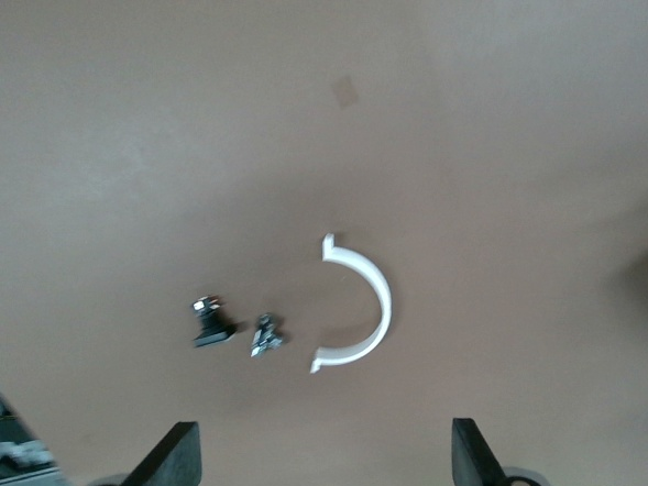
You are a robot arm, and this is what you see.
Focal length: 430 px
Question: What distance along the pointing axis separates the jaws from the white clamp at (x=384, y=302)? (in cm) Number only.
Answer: 38.0

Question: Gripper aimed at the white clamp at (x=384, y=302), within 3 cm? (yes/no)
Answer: no

